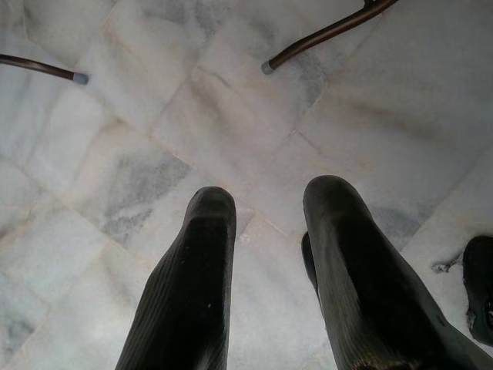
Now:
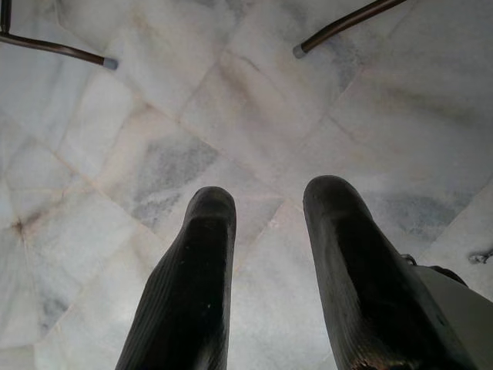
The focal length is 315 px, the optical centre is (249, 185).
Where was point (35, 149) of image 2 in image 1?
[1, 165]
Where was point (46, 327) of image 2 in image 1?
[11, 352]
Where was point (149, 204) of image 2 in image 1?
[120, 220]
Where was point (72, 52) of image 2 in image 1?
[40, 67]
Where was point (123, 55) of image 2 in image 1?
[94, 70]
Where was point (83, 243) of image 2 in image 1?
[52, 262]
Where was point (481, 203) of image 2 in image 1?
[442, 213]
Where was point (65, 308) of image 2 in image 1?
[31, 330]
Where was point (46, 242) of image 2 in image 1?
[12, 261]
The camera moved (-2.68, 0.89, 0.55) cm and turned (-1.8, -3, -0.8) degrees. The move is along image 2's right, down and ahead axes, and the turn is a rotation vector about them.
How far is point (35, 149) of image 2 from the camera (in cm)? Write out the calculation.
Match in image 1: (1, 165)
Lens distortion: small
Without the rotation = (1, 165) rotated by (1.8, 3, 0.8) degrees = (26, 153)
Shift in x = 26 − 35 = -9 px, too small to triangulate
Depth ≈ 83.0 cm
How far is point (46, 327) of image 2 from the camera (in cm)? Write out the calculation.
Match in image 1: (11, 352)
Lens distortion: small
Without the rotation = (11, 352) rotated by (1.8, 3, 0.8) degrees = (37, 331)
Shift in x = 37 − 46 = -9 px, too small to triangulate
Depth ≈ 80.2 cm
